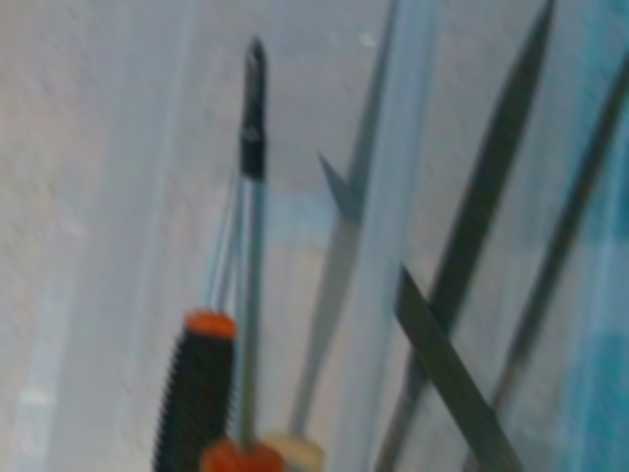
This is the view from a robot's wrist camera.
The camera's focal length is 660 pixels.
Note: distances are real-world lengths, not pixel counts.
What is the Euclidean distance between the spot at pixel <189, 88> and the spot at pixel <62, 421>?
It comes to 0.158 m.

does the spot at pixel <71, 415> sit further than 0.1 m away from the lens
Yes

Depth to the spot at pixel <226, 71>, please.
0.279 m, roughly.

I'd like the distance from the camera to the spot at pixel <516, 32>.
About 0.235 m from the camera.

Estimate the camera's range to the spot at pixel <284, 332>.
Its depth is about 0.243 m.

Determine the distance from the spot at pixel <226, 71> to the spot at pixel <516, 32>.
It's about 0.114 m.

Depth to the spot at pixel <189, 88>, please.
The camera is 0.285 m from the spot at pixel <189, 88>.

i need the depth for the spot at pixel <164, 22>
Roughly 0.298 m.

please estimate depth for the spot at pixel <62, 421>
Looks like 0.277 m.

